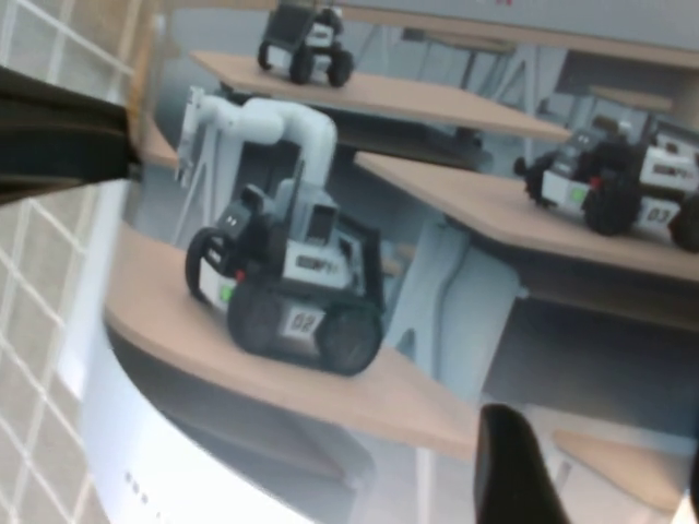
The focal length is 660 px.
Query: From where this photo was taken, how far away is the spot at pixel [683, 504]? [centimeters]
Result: It's roughly 12.2 cm from the lens.
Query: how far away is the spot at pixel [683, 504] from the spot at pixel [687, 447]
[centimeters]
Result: It comes to 1.1 cm.
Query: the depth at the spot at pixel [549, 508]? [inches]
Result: It's 3.2 in away.
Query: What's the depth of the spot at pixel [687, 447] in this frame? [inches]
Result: 4.8 in.
